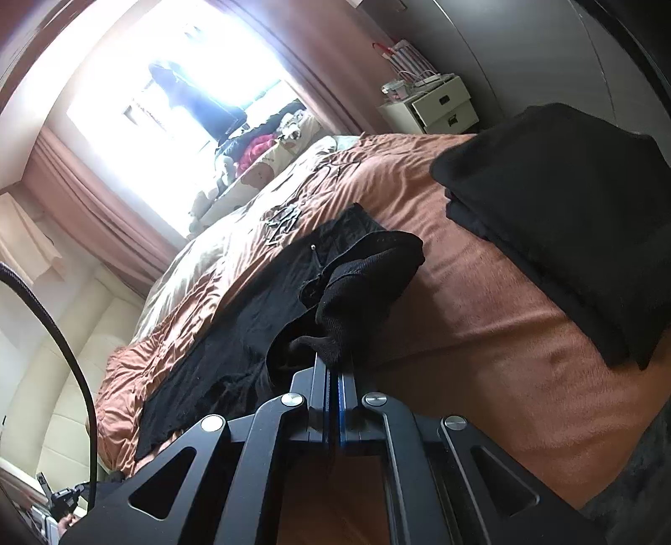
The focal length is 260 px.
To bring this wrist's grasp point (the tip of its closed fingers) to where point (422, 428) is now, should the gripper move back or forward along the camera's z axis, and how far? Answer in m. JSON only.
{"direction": "back", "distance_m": 0.060}

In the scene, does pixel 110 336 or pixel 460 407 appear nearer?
pixel 460 407

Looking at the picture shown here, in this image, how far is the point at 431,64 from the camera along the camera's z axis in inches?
43.18

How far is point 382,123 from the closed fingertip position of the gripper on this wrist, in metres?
1.51

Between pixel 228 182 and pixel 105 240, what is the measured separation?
962 mm

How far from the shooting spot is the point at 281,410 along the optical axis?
0.240 feet

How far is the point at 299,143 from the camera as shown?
1411mm

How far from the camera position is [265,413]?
0.07 metres

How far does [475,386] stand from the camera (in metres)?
0.17

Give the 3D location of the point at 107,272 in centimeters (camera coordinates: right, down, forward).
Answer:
(-159.3, -6.5, 140.8)

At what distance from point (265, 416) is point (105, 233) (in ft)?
6.40

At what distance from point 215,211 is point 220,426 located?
1682 millimetres

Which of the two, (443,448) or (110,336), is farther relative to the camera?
(110,336)

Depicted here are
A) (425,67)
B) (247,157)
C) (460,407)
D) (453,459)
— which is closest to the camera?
(453,459)

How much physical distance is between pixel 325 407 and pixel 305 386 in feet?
0.05

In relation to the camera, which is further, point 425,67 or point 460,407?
point 425,67

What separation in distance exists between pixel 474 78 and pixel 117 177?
218.3 centimetres

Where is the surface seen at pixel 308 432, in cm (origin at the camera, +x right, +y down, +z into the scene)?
(-0.7, 4.4, 7.0)

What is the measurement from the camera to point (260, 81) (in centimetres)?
147.3

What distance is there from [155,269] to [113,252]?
367 mm

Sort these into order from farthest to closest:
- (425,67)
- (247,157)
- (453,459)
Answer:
(247,157) → (425,67) → (453,459)

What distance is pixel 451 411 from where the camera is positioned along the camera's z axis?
0.16 m

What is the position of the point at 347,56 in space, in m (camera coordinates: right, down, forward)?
(0.089, -1.219, 1.073)

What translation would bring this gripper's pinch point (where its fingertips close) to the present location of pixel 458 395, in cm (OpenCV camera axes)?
(9.3, 4.8, 4.1)

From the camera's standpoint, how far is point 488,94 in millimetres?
980

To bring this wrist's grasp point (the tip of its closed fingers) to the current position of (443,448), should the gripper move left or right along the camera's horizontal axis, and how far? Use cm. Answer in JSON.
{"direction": "right", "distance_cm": 3.1}

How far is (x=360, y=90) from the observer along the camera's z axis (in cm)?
118.6
